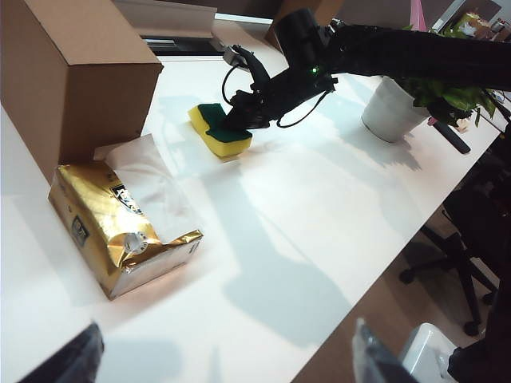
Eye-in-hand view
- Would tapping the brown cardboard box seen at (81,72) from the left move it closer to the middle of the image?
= yes
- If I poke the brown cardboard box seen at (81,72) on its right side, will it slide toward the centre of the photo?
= no
